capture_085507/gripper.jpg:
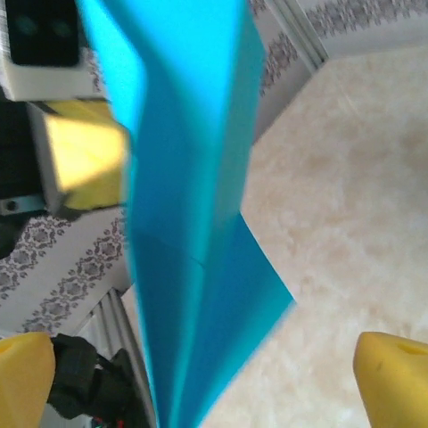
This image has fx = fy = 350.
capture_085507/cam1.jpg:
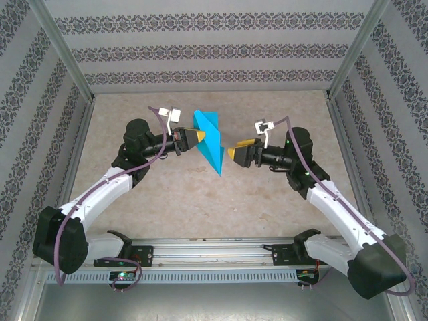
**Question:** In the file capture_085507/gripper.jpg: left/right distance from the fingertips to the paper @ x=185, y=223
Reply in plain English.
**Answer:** For the paper @ x=185, y=223: 6 mm left.

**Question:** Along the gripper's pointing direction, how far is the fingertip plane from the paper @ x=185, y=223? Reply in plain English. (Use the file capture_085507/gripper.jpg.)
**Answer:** 29 mm along the approach axis.

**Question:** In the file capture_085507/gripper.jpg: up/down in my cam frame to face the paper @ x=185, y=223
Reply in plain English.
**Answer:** Up, in the image.

